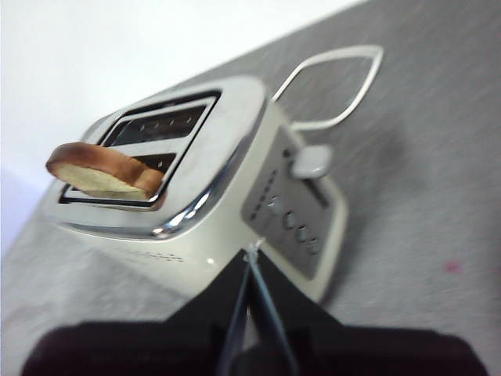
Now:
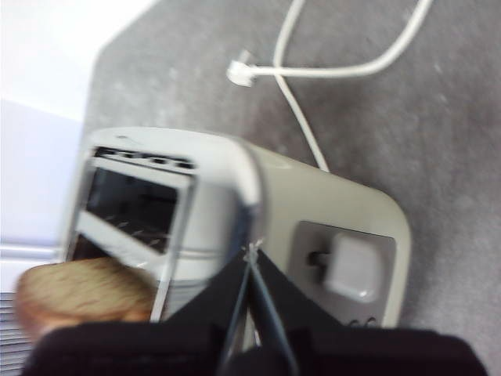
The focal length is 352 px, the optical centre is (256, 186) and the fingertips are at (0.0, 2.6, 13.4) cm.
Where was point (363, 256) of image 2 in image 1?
[319, 151]
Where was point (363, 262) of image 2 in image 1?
[319, 155]
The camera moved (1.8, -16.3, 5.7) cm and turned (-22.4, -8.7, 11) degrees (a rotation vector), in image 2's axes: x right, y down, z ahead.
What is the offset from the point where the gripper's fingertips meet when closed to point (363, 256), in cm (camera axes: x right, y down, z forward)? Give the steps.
Same point in image 1: (319, 151)
Lens distortion: small
With the camera's turn undone = (319, 151) rotated by (22.4, 8.7, -11) degrees = (365, -26)
Shift in y = -26 − 256 = -282 px
Pixels from centre = -26 − 186 = -212 px
Depth = (focal length × move down − pixels from centre × move ahead) ÷ shift = (352 × (-16.3) − (-212) × 5.7) ÷ (-282) = (-5737.6 − (-1208.4)) ÷ (-282) = -4529.2 ÷ (-282) = 16.1 cm
Right of the camera = (x − centre x) × depth ÷ focal length = (363 − 256) × 16.1 ÷ 352 = 4.9 cm
Down from the camera = (y − centre y) × depth ÷ focal length = (256 − 186) × 16.1 ÷ 352 = 3.2 cm
From the fingertips = (right, down, depth) − fingertips = (4.9, 3.2, 16.1) − (0.0, 2.6, 13.4) = (4.9, 0.6, 2.7) cm
Would closing now pinch that exact spot? no
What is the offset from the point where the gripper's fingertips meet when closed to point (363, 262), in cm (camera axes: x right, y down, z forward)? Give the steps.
Same point in image 1: (319, 155)
Lens distortion: small
With the camera's turn undone = (319, 155) rotated by (22.4, 8.7, -11) degrees = (366, -21)
Shift in y = -21 − 262 = -283 px
Pixels from centre = -21 − 186 = -207 px
Depth = (focal length × move down − pixels from centre × move ahead) ÷ shift = (352 × (-16.3) − (-207) × 5.7) ÷ (-283) = (-5737.6 − (-1179.9)) ÷ (-283) = -4557.7 ÷ (-283) = 16.1 cm
Right of the camera = (x − centre x) × depth ÷ focal length = (363 − 256) × 16.1 ÷ 352 = 4.9 cm
Down from the camera = (y − centre y) × depth ÷ focal length = (262 − 186) × 16.1 ÷ 352 = 3.5 cm
From the fingertips = (right, down, depth) − fingertips = (4.9, 3.5, 16.1) − (0.0, 2.6, 13.4) = (4.9, 0.9, 2.7) cm
Would closing now pinch that exact spot? no
